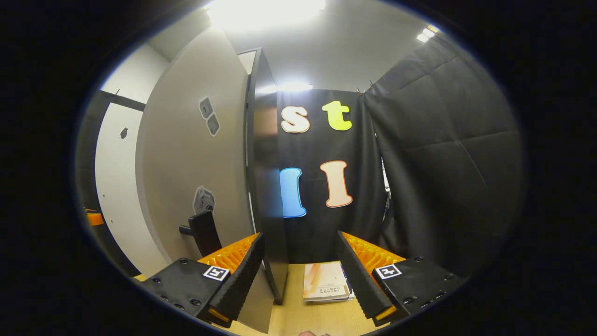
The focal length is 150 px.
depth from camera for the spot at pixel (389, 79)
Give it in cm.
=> Around 61.8 cm.
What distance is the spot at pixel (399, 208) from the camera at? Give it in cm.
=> About 66.2 cm from the camera.
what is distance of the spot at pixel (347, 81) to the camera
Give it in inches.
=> The depth is 41.1 in.
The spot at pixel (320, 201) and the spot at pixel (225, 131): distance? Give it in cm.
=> They're about 70.0 cm apart.
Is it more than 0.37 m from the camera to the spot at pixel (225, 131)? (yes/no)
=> No
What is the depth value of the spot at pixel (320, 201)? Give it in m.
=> Its depth is about 0.816 m.
